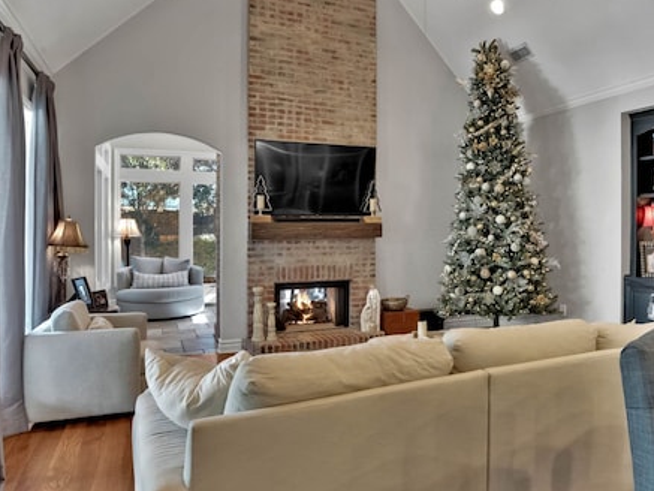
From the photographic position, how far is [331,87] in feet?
20.4

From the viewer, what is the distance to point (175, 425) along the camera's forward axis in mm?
2241

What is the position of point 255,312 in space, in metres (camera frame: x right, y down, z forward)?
(-0.76, 0.72, 5.79)

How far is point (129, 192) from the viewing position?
9714mm

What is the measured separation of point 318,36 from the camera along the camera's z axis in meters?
6.14

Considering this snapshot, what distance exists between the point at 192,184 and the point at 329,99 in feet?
15.1

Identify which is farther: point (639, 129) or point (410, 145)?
point (410, 145)

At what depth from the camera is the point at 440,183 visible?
22.3ft

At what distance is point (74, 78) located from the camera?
545cm

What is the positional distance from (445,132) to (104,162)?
5.02m

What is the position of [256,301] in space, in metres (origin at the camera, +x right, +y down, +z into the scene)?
(-0.74, 0.60, 5.77)

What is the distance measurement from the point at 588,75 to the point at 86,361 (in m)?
5.46

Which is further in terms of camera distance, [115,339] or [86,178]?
[86,178]

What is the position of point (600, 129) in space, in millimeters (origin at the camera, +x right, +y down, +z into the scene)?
(3066, -1300, 5563)

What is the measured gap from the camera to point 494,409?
2082 millimetres

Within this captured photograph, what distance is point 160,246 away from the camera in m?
9.89

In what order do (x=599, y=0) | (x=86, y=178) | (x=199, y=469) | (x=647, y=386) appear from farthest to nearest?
(x=86, y=178) → (x=599, y=0) → (x=199, y=469) → (x=647, y=386)

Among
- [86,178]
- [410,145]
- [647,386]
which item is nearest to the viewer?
[647,386]

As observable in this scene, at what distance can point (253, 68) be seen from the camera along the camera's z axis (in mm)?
5918

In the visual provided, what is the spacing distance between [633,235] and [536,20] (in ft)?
8.31

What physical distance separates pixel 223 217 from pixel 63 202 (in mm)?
1509

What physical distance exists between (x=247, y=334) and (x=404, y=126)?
3.20m

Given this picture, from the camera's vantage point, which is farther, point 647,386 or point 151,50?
point 151,50
